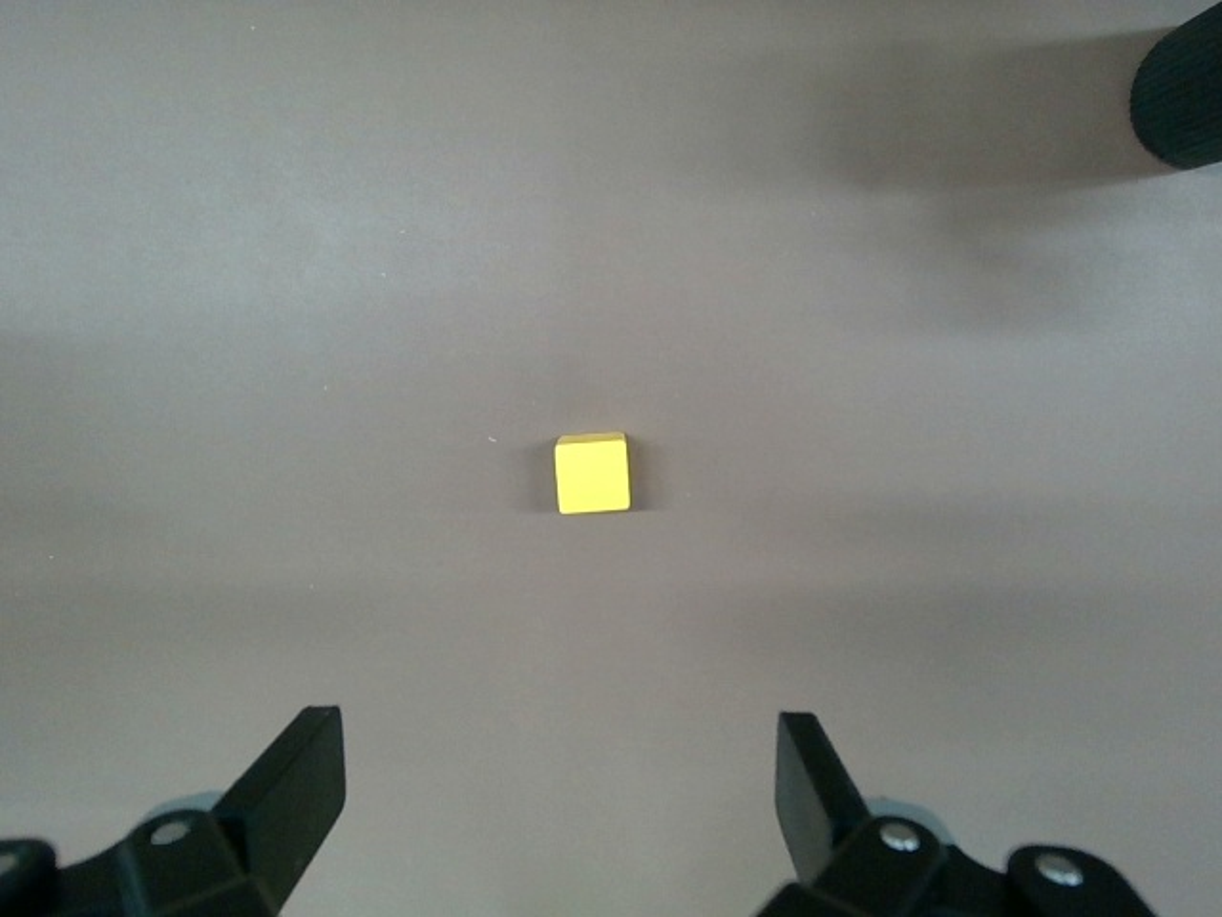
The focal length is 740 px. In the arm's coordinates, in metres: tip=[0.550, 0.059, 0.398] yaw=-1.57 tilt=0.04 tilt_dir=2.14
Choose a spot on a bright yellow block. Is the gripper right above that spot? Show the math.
Bright yellow block: at (592, 459)
Going straight down, the gripper lands at: (611, 477)
Gap right in the image ≈ -0.013 m
Gap up in the image ≈ 0.013 m
Image right, in the arm's axes = (cos(yaw), sin(yaw)) = (cos(-1.57), sin(-1.57)) = (0.001, -1.000)
Image up, in the arm's axes = (-sin(yaw), cos(yaw)) = (1.000, 0.001)
Move = gap right * image right + gap up * image up = -0.013 * (0.001, -1.000) + 0.013 * (1.000, 0.001) = (0.013, 0.013) m
New position = tip + move = (0.550, 0.059) + (0.013, 0.013) = (0.563, 0.072) m
Length of the move = sqrt(0.013^2 + 0.013^2) = 0.018 m
Lined up (within 0.02 m)? 0.018 < 0.02, so yes
